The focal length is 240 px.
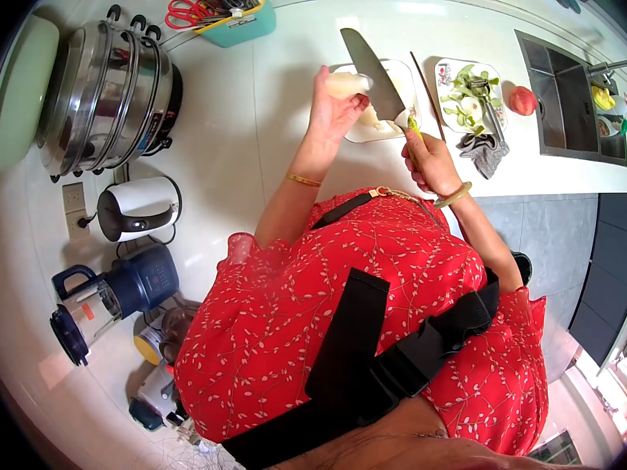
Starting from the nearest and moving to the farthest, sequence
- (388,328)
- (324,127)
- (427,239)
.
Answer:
(388,328) → (427,239) → (324,127)

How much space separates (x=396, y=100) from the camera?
0.29m

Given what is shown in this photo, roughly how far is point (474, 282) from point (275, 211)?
0.27 m

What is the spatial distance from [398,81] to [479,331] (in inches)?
20.12

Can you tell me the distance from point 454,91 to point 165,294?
991 millimetres

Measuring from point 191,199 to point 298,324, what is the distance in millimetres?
618

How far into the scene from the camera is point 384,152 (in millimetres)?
505

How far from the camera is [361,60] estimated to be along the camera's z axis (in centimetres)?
27.7

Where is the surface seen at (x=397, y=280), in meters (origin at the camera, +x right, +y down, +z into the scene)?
(0.064, 0.036, 0.177)

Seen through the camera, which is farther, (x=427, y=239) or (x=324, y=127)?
(x=324, y=127)

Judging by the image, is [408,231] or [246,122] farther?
[246,122]

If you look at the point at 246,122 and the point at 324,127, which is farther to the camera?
the point at 246,122

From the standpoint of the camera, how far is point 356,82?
0.30 meters

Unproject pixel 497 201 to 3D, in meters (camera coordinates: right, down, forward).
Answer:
(1.140, -0.193, 1.174)

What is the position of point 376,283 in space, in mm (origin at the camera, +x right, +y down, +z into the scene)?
(45, 35, 168)

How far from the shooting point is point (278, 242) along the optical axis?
1.050 ft

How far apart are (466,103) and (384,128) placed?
0.22 m

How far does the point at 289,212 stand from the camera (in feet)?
1.13

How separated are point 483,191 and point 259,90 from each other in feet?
4.52

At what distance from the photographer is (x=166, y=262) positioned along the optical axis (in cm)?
67.8

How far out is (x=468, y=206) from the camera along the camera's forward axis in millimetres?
270

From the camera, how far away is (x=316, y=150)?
0.34 meters

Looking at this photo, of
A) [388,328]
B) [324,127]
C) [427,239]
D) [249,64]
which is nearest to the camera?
[388,328]
